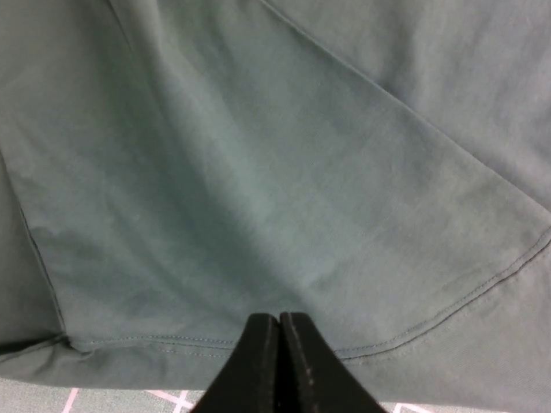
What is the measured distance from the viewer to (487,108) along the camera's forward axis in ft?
0.827

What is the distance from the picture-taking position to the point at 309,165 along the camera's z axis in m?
0.248

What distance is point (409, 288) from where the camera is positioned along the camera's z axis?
24.6 centimetres

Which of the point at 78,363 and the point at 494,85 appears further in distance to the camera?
the point at 494,85

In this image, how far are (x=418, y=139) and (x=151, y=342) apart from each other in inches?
6.11

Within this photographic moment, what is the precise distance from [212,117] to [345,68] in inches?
2.62

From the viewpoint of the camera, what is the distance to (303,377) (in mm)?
86

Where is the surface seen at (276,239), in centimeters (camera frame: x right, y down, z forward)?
(0.1, 1.5, 24.0)

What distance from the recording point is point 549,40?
25.4 centimetres

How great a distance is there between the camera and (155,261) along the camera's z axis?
23.9cm

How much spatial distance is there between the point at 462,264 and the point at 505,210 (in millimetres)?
33

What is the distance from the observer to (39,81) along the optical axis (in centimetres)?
24.1

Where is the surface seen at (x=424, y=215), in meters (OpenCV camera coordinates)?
(0.070, 0.004, 0.249)

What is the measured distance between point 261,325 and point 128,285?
0.477 ft

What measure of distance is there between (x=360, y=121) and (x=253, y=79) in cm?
5.4

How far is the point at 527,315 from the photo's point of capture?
0.820 ft

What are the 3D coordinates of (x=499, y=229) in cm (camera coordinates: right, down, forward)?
(10.6, 1.1, 25.1)

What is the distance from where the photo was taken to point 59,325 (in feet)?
0.785

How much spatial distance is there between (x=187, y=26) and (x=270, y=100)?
0.052 m
